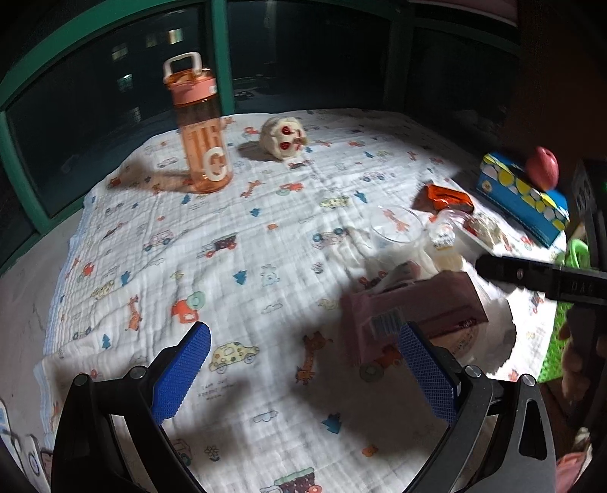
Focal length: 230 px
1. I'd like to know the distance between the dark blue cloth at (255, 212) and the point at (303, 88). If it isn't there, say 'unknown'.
unknown
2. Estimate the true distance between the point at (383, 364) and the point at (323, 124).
Approx. 0.617 m.
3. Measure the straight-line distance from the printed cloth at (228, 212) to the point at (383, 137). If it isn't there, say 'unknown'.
Approx. 0.463 m.
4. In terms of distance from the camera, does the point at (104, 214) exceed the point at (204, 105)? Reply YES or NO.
YES.
